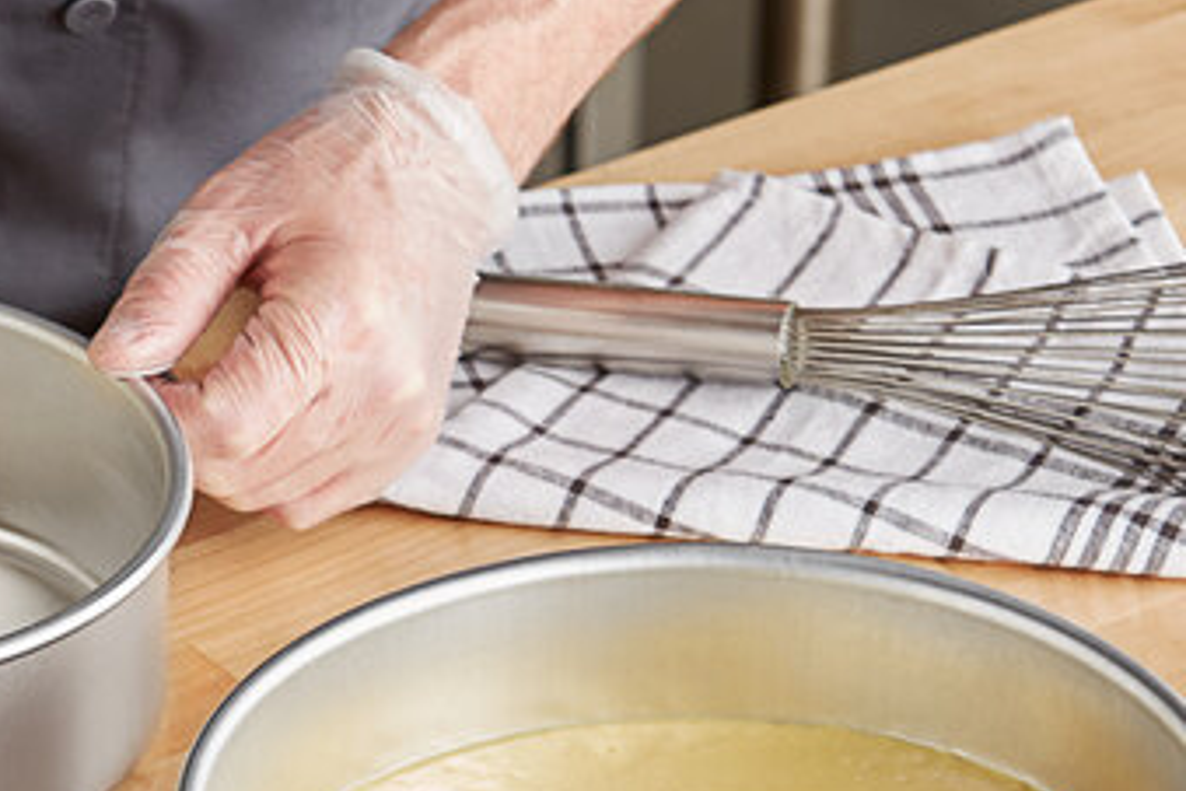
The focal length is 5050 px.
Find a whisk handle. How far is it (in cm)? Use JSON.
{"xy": [631, 327], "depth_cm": 143.0}
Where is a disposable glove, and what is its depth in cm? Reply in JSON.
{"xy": [323, 292], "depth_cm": 132.3}
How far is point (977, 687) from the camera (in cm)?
125.1
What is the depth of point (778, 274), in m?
1.487
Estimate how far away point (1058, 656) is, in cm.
122.9
